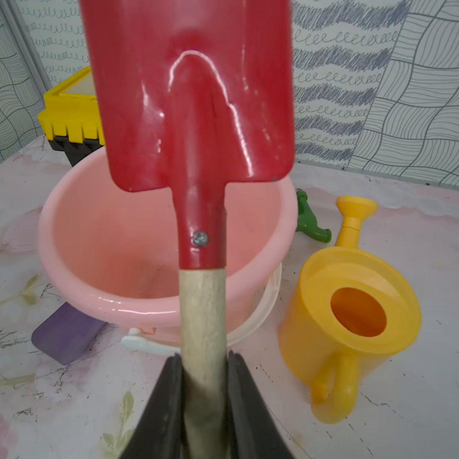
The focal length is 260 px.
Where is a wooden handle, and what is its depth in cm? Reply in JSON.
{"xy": [203, 282], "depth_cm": 8.6}
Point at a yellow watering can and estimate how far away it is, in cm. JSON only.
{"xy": [354, 316], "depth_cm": 23.5}
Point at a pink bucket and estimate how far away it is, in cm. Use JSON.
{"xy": [106, 230], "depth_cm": 29.0}
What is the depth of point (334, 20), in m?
0.409
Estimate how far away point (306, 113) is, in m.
0.515
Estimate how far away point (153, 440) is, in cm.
6.0
